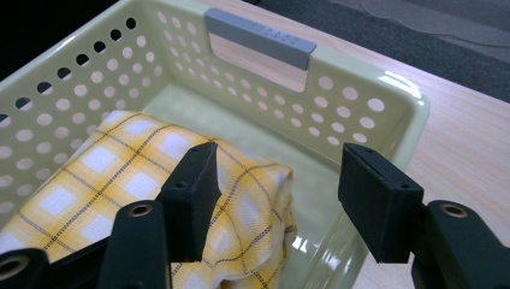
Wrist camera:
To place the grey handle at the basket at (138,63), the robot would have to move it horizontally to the left in the image.
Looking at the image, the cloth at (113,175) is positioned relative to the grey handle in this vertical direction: down.
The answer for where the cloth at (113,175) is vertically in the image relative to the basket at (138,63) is down.
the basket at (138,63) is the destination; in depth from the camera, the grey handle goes farther
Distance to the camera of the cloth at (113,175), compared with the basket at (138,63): closer.
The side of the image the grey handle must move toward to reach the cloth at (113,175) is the left.
